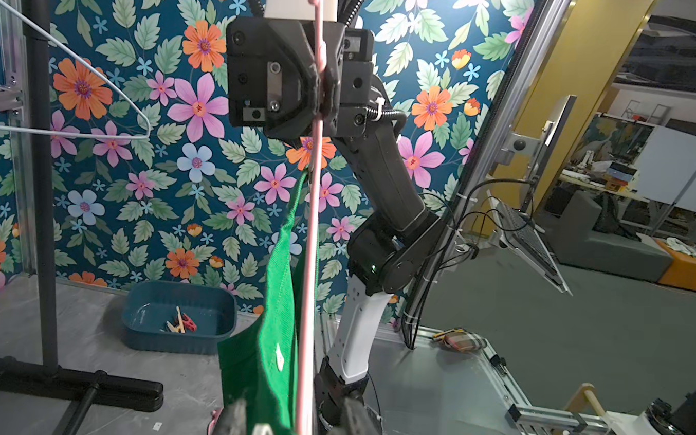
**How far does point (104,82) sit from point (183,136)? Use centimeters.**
~19.4 centimeters

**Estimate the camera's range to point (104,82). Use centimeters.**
~69.9 centimeters

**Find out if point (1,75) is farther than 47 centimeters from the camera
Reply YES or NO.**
YES

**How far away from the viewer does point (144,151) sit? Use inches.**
~30.2 inches

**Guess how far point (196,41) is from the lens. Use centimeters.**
~70.0 centimeters

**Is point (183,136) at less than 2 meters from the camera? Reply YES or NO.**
YES

